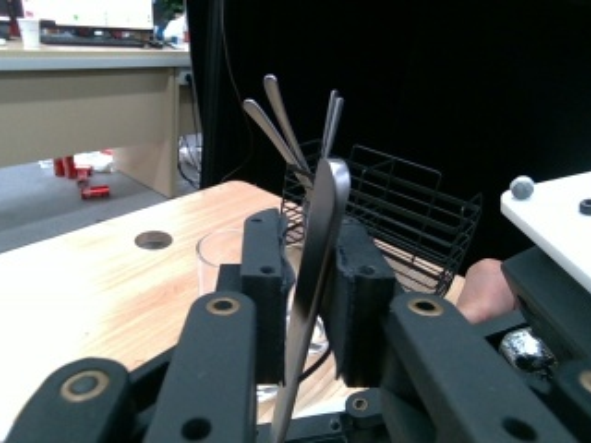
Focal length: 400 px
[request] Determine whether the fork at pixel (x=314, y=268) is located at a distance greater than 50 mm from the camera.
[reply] Yes.
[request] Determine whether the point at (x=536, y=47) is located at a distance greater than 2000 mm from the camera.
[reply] No.
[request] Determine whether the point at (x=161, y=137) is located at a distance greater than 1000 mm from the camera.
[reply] Yes.
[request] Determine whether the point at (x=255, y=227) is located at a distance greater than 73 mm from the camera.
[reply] Yes.
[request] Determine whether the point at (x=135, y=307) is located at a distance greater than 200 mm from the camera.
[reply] Yes.
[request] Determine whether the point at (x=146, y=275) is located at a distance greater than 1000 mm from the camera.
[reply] No.
